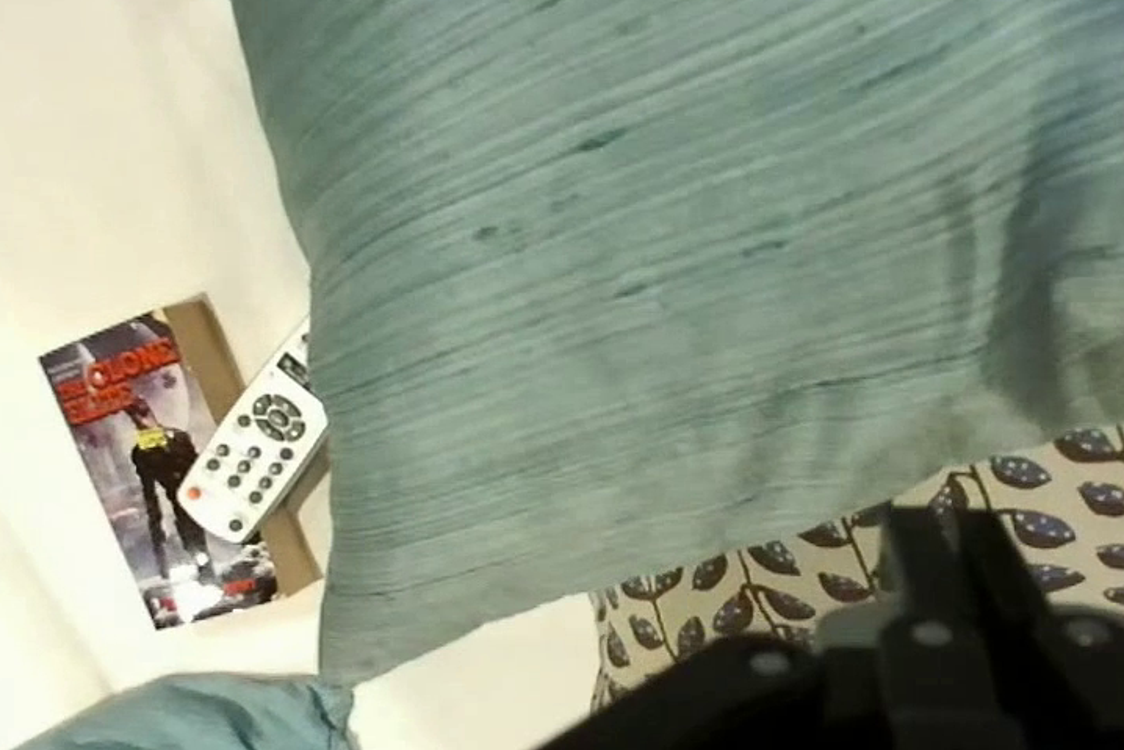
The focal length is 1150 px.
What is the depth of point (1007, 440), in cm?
22.2
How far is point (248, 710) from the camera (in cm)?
69.0
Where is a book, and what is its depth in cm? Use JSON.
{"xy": [122, 450], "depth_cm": 65.3}
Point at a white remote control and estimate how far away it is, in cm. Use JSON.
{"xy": [259, 450], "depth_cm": 61.4}
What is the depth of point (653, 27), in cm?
20.1
